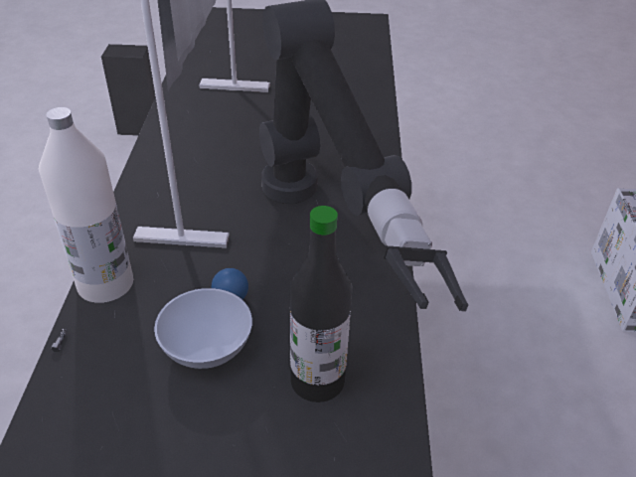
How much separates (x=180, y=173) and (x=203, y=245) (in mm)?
222

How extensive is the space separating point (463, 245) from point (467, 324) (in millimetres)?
367

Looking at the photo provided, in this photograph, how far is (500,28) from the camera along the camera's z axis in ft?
12.06

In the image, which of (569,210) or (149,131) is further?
(569,210)

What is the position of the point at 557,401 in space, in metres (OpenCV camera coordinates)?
(0.673, 0.458, 1.834)

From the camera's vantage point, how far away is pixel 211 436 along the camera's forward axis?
848 mm

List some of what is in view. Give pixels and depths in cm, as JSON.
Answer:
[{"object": "bowl", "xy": [203, 327], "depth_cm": 97.8}]

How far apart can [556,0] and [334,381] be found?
12.503 ft

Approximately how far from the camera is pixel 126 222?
3.809 feet

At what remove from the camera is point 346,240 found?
3.730 ft

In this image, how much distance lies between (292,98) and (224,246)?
0.27 meters

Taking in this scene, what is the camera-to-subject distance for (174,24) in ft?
3.16

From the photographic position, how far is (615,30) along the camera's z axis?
3692 mm

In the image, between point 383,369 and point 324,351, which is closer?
point 324,351

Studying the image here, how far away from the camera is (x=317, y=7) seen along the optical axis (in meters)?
0.97

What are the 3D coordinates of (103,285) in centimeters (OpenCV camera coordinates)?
(-32.6, 7.2, 99.5)

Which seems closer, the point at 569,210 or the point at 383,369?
the point at 383,369

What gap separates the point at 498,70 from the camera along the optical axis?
130.08 inches
